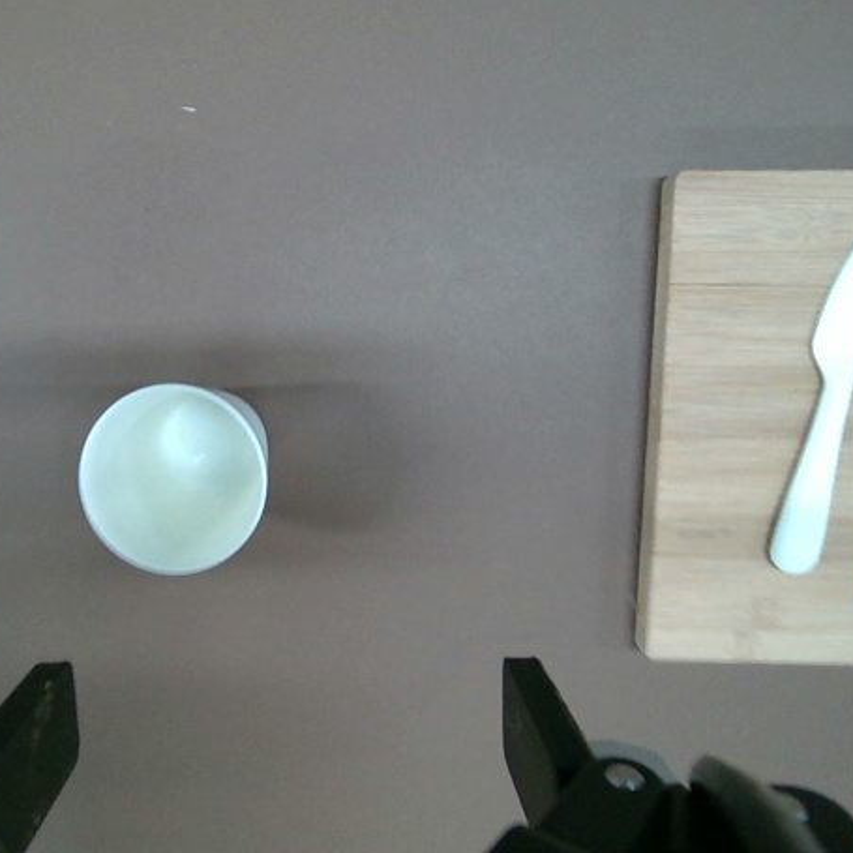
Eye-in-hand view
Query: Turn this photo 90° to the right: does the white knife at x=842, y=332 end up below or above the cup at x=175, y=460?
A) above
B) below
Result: B
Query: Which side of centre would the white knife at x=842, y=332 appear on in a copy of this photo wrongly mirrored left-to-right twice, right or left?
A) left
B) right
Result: B
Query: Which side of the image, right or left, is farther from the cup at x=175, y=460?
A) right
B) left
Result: A
